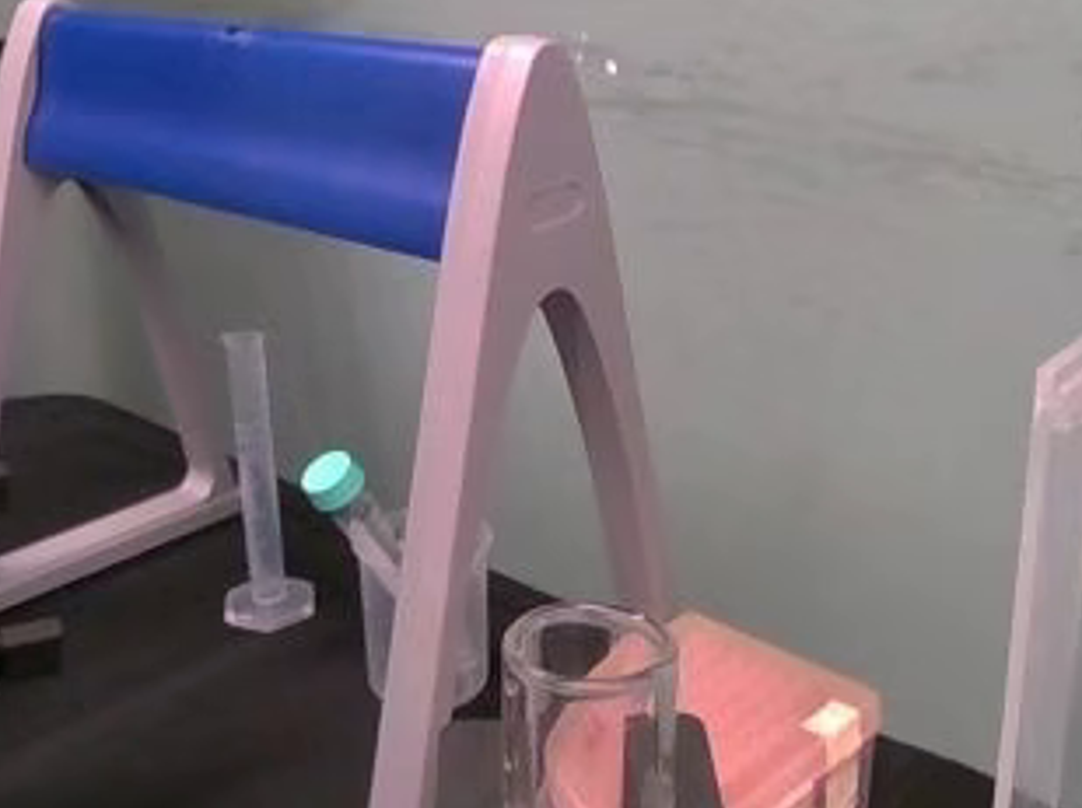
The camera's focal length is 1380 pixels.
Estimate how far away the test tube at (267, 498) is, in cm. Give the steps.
Actual size: about 11.5 cm
Edge pixels: (266, 379), (269, 631)
Size in pixels = sqrt((269 - 266)^2 + (631 - 379)^2) = 252 px
Distance = focal length * actual size / size in pixels = 1380 * 11.5 / 252 = 63.0 cm
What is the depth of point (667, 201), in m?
0.867
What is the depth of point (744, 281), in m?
0.839
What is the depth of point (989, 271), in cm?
72.9
